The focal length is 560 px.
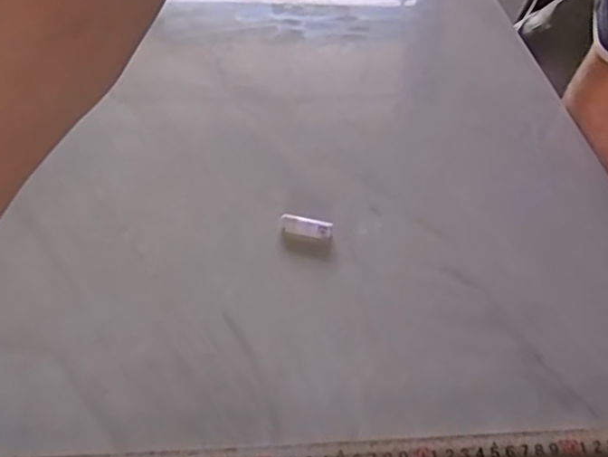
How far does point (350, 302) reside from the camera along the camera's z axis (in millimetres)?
433

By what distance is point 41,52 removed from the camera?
261mm

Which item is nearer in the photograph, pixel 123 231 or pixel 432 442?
pixel 432 442

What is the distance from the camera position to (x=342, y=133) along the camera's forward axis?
59.5 centimetres

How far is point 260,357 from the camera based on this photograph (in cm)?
39.6

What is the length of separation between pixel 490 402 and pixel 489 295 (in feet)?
0.303

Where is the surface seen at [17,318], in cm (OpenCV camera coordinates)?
(-20.5, 6.5, 40.3)

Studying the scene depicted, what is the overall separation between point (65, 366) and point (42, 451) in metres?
0.057

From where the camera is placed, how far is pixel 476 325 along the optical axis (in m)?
0.427

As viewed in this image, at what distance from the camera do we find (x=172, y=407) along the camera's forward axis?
14.33 inches

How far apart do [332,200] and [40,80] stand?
283 mm

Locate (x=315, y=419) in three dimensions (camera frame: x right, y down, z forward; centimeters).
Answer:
(0.7, 12.4, 36.7)

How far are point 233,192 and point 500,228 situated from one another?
24.0 cm

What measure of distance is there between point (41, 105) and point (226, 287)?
200mm

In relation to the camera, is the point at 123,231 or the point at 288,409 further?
the point at 123,231

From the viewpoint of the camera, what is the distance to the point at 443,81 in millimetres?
650

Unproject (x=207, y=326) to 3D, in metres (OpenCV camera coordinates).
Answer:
(-0.070, 0.071, 0.410)

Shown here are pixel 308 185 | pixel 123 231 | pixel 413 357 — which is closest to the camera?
pixel 413 357

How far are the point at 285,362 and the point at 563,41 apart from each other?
3.105 ft

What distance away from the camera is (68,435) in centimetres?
35.0

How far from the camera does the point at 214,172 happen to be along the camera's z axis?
20.90 inches

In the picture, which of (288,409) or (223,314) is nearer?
(288,409)

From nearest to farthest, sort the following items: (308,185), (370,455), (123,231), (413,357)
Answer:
(370,455) → (413,357) → (123,231) → (308,185)
